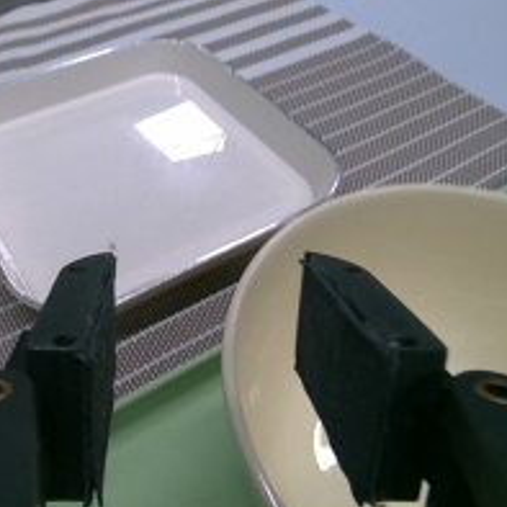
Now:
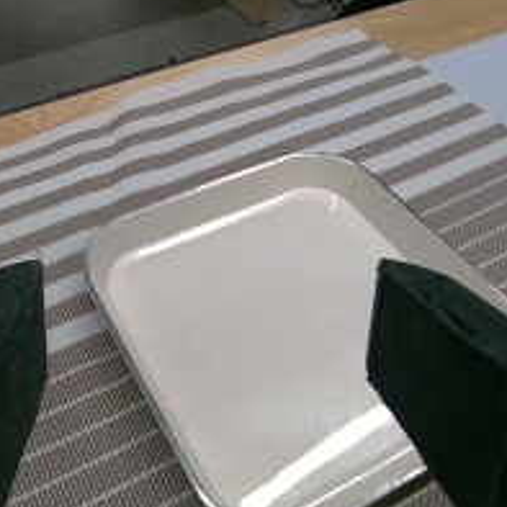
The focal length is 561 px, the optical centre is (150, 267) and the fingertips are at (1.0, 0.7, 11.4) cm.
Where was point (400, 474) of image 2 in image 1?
[197, 258]
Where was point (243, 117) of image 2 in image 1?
[108, 24]
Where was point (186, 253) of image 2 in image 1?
[36, 131]
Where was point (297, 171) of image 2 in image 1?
[146, 56]
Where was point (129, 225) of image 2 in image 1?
out of view
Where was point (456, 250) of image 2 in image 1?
[288, 115]
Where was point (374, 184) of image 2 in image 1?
[220, 66]
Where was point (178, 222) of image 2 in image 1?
[29, 103]
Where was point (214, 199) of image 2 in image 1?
[63, 81]
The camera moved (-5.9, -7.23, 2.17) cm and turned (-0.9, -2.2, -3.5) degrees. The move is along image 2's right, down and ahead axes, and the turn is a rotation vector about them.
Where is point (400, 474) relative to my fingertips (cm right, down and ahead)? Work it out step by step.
Same point in image 1: (197, 258)
Lens distortion: small
With the camera's turn undone = (197, 258) rotated by (0.9, 2.2, 3.5) degrees = (220, 253)
Shift in y = 253 - 474 = -221 px
Pixels from centre = 253 - 267 = -14 px
Depth = (focal length * move down - pixels from centre * move ahead) / shift = (561 * (-7.23) - (-14) * 2.17) / (-221) = (-4056.03 - (-30.38)) / (-221) = -4025.65 / (-221) = 18.2 cm
Right of the camera = (x - centre x) * depth / focal length = (400 - 150) * 18.2 / 561 = 8.1 cm
Down from the camera = (y - centre y) * depth / focal length = (474 - 267) * 18.2 / 561 = 6.7 cm
From the fingertips = (right, down, depth) - fingertips = (8.1, 6.7, 18.2) - (1.0, 0.7, 11.4) = (7.1, 6.0, 6.8) cm
Between the fingers? no
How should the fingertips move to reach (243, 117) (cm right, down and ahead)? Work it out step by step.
Same point in image 1: (108, 24)
Lens distortion: small
With the camera's turn undone = (108, 24) rotated by (0.9, 2.2, 3.5) degrees = (145, 12)
Shift in y = 12 - 117 = -105 px
Pixels from centre = 12 - 267 = -255 px
Depth = (focal length * move down - pixels from centre * move ahead) / shift = (561 * (-7.23) - (-255) * 2.17) / (-105) = (-4056.03 - (-553.35)) / (-105) = -3502.68 / (-105) = 33.4 cm
Right of the camera = (x - centre x) * depth / focal length = (243 - 150) * 33.4 / 561 = 5.5 cm
Down from the camera = (y - centre y) * depth / focal length = (117 - 267) * 33.4 / 561 = -8.9 cm
From the fingertips = (right, down, depth) - fingertips = (5.5, -8.9, 33.4) - (1.0, 0.7, 11.4) = (4.5, -9.6, 22.0) cm
Between the fingers? no
